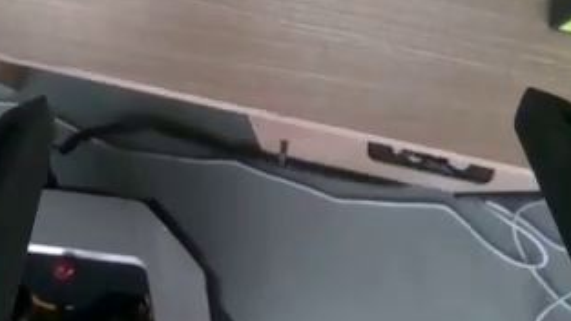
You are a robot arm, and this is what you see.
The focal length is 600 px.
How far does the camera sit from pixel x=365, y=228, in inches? 46.8in.
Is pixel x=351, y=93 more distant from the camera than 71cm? No.
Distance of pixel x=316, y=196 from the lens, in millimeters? 1193mm.
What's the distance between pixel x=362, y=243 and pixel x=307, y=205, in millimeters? 129mm.
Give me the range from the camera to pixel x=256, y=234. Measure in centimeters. 117.9cm.
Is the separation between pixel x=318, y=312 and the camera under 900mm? No.
